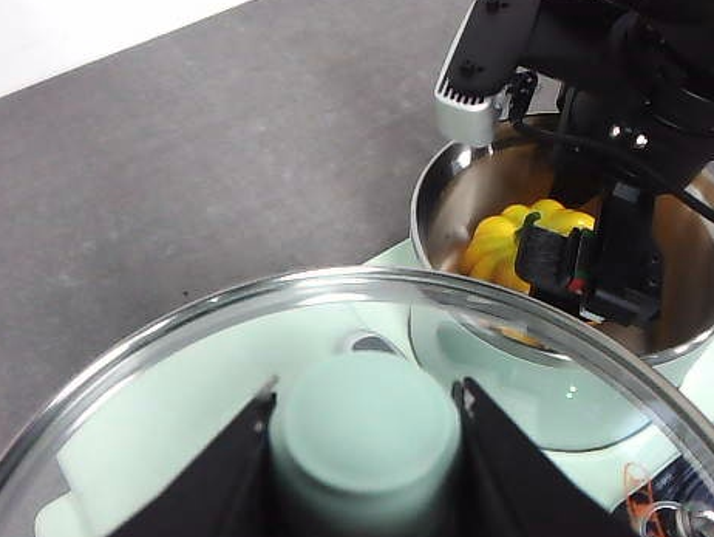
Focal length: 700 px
Prompt: Pixel (523, 299) vs pixel (363, 143), which is nearer the lens?
Response: pixel (523, 299)

Prompt: Pixel (430, 140) vs pixel (439, 299), which is nearer the lens?
Response: pixel (439, 299)

Prompt: If I'm looking through this camera, how far away is pixel (187, 172)? (Unit: m) Digits only.
Response: 0.558

Prompt: Quick check: how far is pixel (430, 140) from pixel (187, 172)? (Unit: m) Digits only.
Response: 0.198

Prompt: Taking depth into account, what's the distance between pixel (439, 299) and pixel (357, 183)? (Unit: m) Digits only.
Response: 0.377

Prompt: How far off is pixel (357, 183) from whoever took this picture? (Unit: m) Digits only.
Response: 0.545

Prompt: How much distance separates the camera from pixel (374, 164)? (Unit: m) Digits only.
Response: 0.557

